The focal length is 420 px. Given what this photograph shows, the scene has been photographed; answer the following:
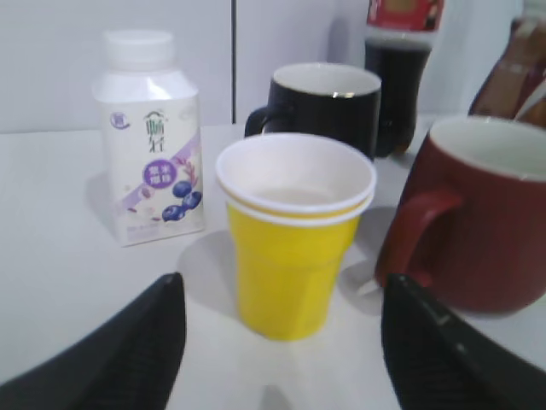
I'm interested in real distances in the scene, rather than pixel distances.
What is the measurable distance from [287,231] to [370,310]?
91mm

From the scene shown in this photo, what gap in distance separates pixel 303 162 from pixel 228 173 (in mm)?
45

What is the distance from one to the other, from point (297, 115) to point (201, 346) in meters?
0.159

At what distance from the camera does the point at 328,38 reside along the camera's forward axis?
0.444m

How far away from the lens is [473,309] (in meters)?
0.228

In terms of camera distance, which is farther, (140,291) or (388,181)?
(388,181)

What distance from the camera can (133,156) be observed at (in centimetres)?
23.8

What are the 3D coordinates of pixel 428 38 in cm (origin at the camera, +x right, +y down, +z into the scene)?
(12.7, -12.4, 34.6)

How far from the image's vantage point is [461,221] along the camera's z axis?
8.22 inches

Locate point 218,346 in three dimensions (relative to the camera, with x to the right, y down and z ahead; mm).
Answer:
(-26, 74, 202)

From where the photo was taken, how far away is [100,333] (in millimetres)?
81

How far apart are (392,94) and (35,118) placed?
13.13 inches

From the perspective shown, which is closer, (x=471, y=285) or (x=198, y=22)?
(x=471, y=285)

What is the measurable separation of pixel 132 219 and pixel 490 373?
22.3 centimetres

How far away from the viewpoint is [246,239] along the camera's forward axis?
0.180 metres

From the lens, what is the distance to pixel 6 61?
374mm

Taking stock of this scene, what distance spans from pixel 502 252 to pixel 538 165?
6.3 centimetres

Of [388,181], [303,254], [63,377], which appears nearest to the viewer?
[63,377]

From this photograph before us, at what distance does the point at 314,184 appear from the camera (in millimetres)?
209

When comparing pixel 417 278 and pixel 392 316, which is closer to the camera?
pixel 392 316

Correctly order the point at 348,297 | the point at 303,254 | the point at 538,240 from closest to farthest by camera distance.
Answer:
the point at 303,254, the point at 538,240, the point at 348,297

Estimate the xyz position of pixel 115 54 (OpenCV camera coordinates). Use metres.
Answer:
(-0.083, -0.072, 0.224)

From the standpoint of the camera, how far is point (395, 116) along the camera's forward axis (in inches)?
15.04
